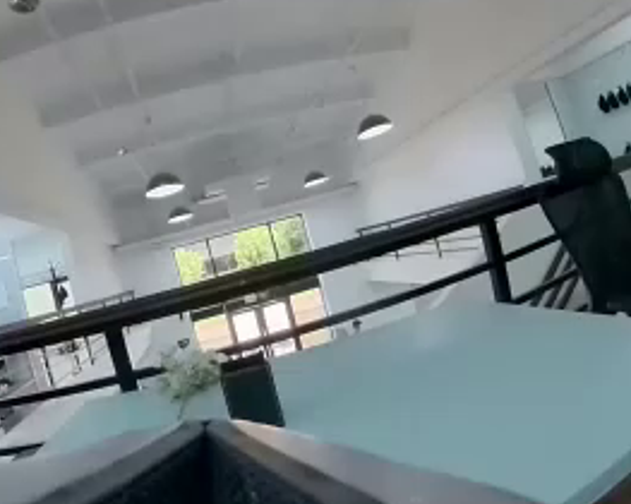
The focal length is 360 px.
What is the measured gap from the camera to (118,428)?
714mm

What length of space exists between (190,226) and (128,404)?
6010mm

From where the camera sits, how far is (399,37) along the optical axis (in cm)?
554.1

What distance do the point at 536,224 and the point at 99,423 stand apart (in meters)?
3.729

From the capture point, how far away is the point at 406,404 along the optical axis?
0.645m

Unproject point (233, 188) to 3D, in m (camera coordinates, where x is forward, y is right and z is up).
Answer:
(6.636, -1.495, 1.201)

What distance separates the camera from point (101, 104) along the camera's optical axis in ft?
13.155

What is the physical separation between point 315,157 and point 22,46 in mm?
5839

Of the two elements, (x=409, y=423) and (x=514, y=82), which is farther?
(x=514, y=82)

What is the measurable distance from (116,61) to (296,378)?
4512 mm

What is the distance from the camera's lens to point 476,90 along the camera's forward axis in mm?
5005

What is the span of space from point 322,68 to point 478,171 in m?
2.910

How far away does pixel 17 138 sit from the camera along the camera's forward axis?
3.267m

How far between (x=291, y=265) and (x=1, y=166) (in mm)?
3855

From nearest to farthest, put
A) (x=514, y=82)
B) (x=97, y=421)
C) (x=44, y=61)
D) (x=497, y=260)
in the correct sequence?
(x=97, y=421), (x=497, y=260), (x=44, y=61), (x=514, y=82)

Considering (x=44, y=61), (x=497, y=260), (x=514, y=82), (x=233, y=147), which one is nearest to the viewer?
(x=497, y=260)

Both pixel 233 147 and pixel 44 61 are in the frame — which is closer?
pixel 44 61

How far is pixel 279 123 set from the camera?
6.599 metres

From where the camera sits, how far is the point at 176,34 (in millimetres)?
3720

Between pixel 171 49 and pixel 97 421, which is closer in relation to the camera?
pixel 97 421

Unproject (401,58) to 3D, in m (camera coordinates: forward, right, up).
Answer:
(5.972, 1.618, 3.254)

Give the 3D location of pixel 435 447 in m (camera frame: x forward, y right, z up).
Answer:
(0.496, 0.179, -0.271)

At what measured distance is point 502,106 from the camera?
4826mm
